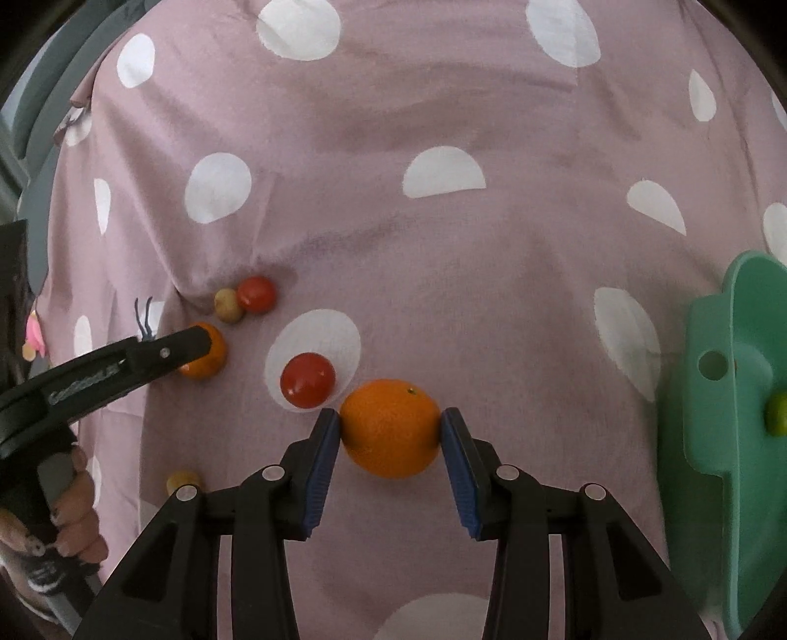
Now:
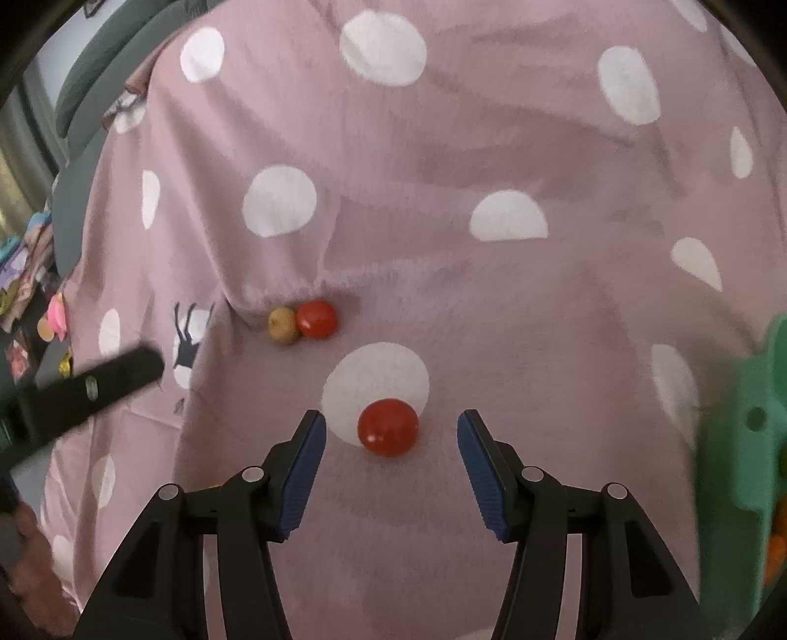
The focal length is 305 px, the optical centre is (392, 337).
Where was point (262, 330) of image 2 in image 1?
[211, 313]
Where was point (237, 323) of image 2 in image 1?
[188, 309]
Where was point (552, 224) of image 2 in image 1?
[489, 174]
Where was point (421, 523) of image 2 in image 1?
[359, 485]
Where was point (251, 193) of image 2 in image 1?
[191, 184]
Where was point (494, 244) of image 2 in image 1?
[421, 200]
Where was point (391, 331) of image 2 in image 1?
[326, 298]
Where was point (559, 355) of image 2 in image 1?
[493, 305]
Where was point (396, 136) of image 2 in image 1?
[320, 108]
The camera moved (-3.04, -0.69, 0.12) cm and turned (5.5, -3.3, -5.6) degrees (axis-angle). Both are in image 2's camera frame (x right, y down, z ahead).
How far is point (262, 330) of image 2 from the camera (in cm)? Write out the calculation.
Same point in image 1: (211, 313)
Lens distortion: too large to triangulate
Depth by eye ≈ 22.2 cm
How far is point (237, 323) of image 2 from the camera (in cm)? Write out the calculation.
Same point in image 1: (188, 309)
Lens distortion: too large to triangulate
Depth by eye ≈ 21.4 cm
